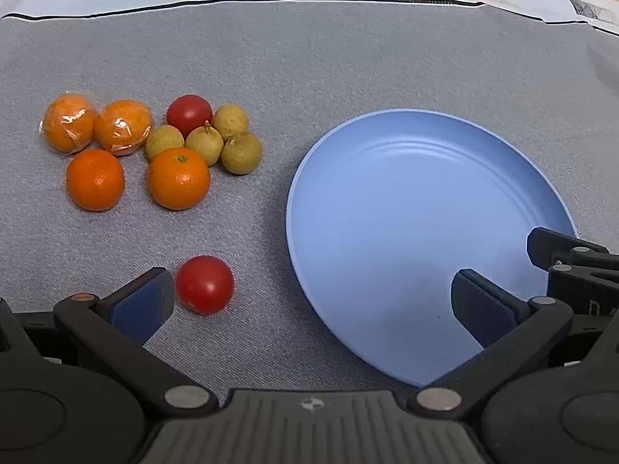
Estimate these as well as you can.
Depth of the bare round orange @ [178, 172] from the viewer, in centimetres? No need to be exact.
24 centimetres
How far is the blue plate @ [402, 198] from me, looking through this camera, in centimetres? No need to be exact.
28 centimetres
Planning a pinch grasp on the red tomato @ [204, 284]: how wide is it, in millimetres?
30 millimetres
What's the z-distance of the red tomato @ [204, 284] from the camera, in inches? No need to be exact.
8 inches
